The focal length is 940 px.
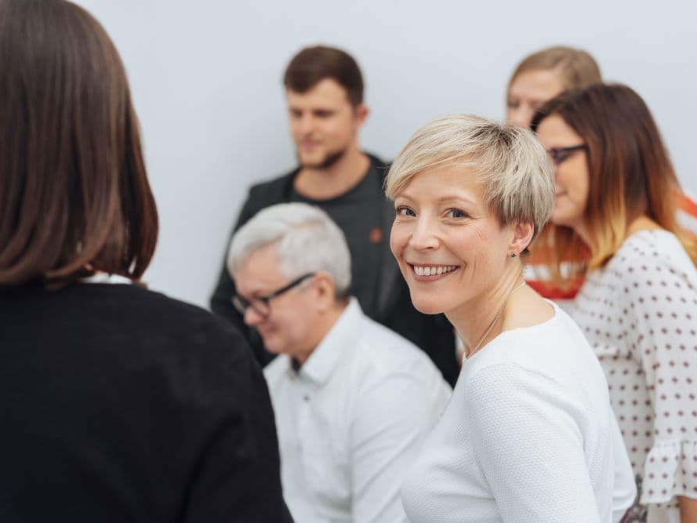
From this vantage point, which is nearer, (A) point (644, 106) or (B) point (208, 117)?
(A) point (644, 106)

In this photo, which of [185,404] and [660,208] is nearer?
[185,404]

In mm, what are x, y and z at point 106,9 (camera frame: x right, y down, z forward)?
(-916, -954, 3542)

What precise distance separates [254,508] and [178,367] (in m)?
0.18

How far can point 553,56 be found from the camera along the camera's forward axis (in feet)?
9.06

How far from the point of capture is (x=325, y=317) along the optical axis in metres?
2.28

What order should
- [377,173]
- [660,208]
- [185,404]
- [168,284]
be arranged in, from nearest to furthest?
[185,404] → [660,208] → [377,173] → [168,284]

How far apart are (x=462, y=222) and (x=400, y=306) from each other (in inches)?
61.5

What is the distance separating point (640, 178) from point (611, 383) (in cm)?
46

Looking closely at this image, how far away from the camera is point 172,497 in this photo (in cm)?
103

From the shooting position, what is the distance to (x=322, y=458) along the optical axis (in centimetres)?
216

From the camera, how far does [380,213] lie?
302 cm

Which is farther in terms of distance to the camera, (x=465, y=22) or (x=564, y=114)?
(x=465, y=22)

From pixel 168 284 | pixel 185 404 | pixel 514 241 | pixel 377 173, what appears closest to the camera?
pixel 185 404

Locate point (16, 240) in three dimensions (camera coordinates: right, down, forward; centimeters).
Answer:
(-35, -2, 99)

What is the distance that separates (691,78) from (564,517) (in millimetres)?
2211

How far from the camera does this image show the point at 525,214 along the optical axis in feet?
4.45

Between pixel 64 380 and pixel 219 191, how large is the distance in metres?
2.72

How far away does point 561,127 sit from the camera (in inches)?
83.5

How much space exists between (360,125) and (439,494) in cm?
210

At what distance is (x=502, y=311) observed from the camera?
1358 mm

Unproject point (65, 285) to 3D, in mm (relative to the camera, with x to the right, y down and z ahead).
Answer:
(-305, 25, 1010)

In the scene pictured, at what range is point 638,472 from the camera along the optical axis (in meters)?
1.96
